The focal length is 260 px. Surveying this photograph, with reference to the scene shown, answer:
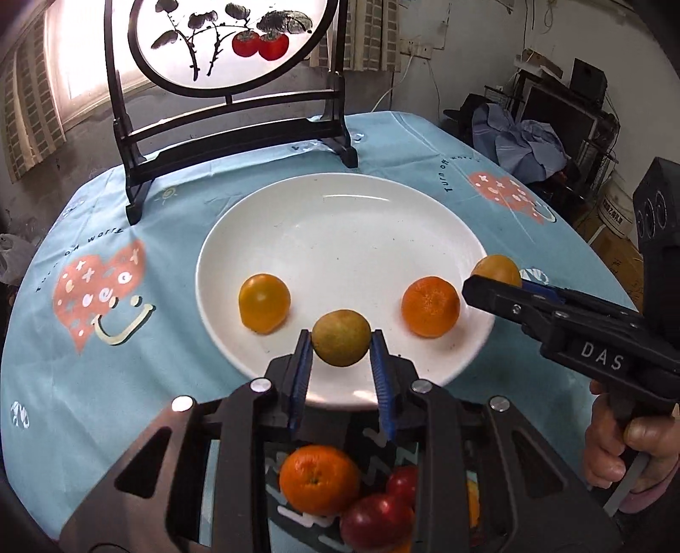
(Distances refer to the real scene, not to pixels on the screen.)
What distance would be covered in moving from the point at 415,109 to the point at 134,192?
1186 mm

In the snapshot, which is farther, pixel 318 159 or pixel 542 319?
pixel 318 159

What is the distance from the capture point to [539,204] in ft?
1.156

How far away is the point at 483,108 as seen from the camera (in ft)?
2.706

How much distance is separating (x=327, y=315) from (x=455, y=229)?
19.6 cm

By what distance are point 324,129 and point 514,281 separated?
37.6cm

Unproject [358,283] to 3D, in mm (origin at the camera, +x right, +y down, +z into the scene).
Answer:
(16, 12, 225)

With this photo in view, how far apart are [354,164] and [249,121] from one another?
2.335 ft

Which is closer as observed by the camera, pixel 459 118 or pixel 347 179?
pixel 347 179

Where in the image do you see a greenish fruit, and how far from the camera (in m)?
[341, 337], 0.107 m

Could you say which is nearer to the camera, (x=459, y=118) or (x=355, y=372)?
(x=355, y=372)

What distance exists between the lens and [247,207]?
24.9 centimetres

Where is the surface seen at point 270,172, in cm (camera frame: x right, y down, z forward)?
(-10.2, -14.3, 35.6)

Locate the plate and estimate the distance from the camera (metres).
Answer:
(340, 212), 0.286 metres

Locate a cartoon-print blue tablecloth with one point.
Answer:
(106, 238)

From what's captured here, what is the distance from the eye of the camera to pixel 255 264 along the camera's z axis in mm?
230

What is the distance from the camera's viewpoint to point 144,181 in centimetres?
30.5

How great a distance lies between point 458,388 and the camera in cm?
16.7

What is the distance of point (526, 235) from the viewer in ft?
0.922

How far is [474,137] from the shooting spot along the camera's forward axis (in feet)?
2.894
